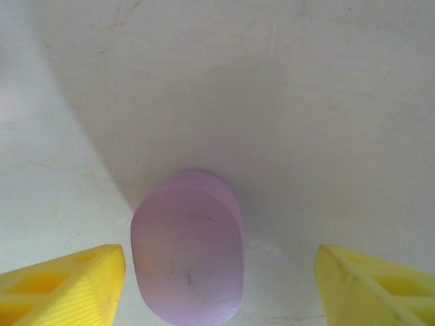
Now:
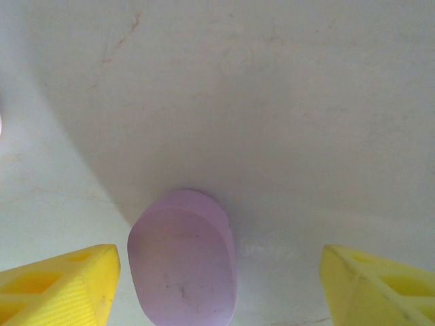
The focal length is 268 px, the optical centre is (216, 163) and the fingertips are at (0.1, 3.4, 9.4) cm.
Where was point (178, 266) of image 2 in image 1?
[187, 250]
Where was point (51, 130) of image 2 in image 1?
[50, 97]
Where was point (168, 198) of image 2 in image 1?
[179, 177]
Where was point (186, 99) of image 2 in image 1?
[203, 73]
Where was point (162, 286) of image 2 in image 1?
[166, 271]
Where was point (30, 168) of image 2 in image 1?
[23, 138]
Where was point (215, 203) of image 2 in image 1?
[227, 186]
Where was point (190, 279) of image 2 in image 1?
[198, 265]
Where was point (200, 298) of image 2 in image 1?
[206, 286]
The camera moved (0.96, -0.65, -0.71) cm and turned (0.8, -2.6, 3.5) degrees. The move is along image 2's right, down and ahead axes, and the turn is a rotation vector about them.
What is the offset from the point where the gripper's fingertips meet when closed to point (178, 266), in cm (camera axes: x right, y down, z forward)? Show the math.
In image 1: (187, 250)
Lens distortion: small
With the camera's turn undone = (187, 250) rotated by (-0.8, 2.6, -3.5) degrees = (205, 255)
Parallax in x = 205 − 178 = 27 px
Pixels from centre = 205 − 216 = -11 px
Depth = (focal length × move right − pixels from centre × move ahead) ÷ parallax = (268 × 0.96 − (-11) × (-0.71)) ÷ 27 = (257.28 − 7.81) ÷ 27 = 249.47 ÷ 27 = 9.2 cm
Right of the camera = (x − centre x) × depth ÷ focal length = (178 − 216) × 9.2 ÷ 268 = -1.3 cm
Down from the camera = (y − centre y) × depth ÷ focal length = (266 − 163) × 9.2 ÷ 268 = 3.5 cm
From the fingertips = (right, down, depth) − fingertips = (-1.3, 3.5, 9.2) − (0.1, 3.4, 9.4) = (-1.4, 0.1, -0.2) cm
If I closed now, would that point be between the fingertips? yes
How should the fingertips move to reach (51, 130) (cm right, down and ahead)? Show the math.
In image 1: (50, 97)
Lens distortion: small
With the camera's turn undone = (50, 97) rotated by (-0.8, 2.6, -3.5) degrees = (63, 112)
Parallax in y = 112 − 130 = -18 px
Pixels from centre = 112 − 163 = -51 px
Depth = (focal length × move down − pixels from centre × move ahead) ÷ parallax = (268 × (-0.65) − (-51) × (-0.71)) ÷ (-18) = (-174.2 − 36.21) ÷ (-18) = -210.41 ÷ (-18) = 11.7 cm
Right of the camera = (x − centre x) × depth ÷ focal length = (51 − 216) × 11.7 ÷ 268 = -7.2 cm
Down from the camera = (y − centre y) × depth ÷ focal length = (130 − 163) × 11.7 ÷ 268 = -1.4 cm
From the fingertips = (right, down, depth) − fingertips = (-7.2, -1.4, 11.7) − (0.1, 3.4, 9.4) = (-7.3, -4.8, 2.3) cm
If I closed now, would that point be between the fingertips? no
